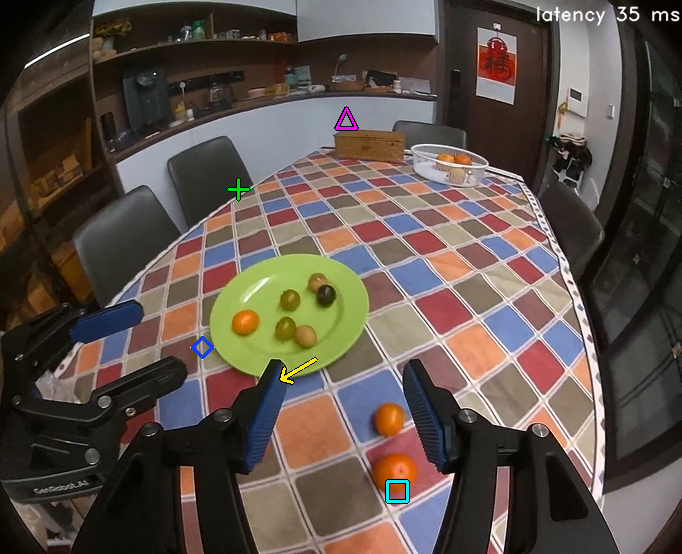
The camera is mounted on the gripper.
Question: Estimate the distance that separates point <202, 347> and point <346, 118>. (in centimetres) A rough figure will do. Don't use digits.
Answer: one hundred ninety-six centimetres

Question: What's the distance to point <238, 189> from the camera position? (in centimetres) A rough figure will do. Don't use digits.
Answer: one hundred ten centimetres

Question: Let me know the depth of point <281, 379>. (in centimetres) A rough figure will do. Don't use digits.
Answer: twelve centimetres

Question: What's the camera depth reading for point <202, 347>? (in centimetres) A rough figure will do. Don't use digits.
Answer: thirty-two centimetres

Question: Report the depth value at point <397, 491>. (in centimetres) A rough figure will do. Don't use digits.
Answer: eighteen centimetres

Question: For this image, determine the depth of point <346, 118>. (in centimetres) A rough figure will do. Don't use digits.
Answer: one hundred sixty-seven centimetres

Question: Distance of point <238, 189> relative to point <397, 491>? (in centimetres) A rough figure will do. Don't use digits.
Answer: one hundred twenty-six centimetres

